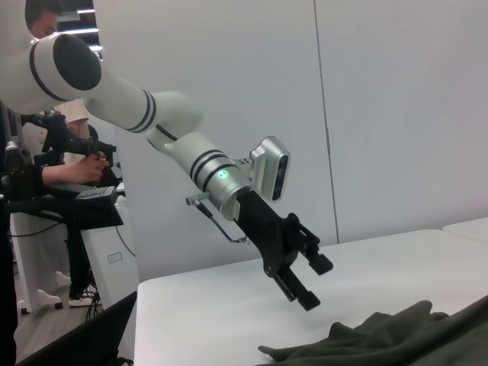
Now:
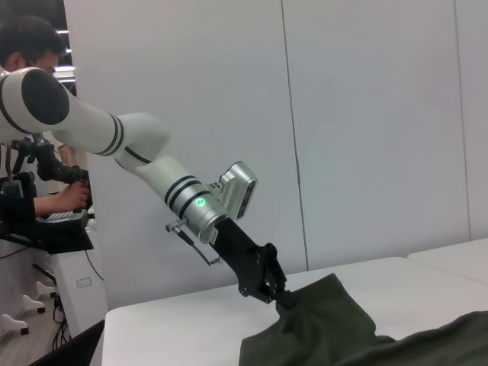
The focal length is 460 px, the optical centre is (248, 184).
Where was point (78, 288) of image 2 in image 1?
[109, 263]
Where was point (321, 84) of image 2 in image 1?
[352, 50]
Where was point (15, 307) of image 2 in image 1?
[49, 283]
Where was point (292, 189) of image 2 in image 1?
[322, 161]
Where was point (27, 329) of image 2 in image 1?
[60, 304]
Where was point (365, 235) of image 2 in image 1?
[398, 207]
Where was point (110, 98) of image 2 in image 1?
[136, 70]
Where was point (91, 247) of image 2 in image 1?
[121, 223]
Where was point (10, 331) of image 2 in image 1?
[45, 305]
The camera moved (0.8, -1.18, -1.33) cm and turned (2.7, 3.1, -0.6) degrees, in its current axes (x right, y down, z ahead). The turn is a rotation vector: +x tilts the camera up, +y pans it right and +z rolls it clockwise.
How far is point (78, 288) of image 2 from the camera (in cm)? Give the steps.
Match in image 1: (109, 263)
Lens distortion: small
Without the rotation = (109, 263) rotated by (-2.7, -3.1, 0.6) degrees = (79, 286)
Parallax in y = 286 - 288 = -2 px, too small to triangulate
Estimated depth ~ 157.5 cm
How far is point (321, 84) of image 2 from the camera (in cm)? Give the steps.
Match in image 1: (352, 50)
Lens distortion: small
Without the rotation = (352, 50) rotated by (-2.7, -3.1, 0.6) degrees = (326, 75)
Parallax in y = 75 - 84 = -9 px, too small to triangulate
Estimated depth ~ 91.0 cm
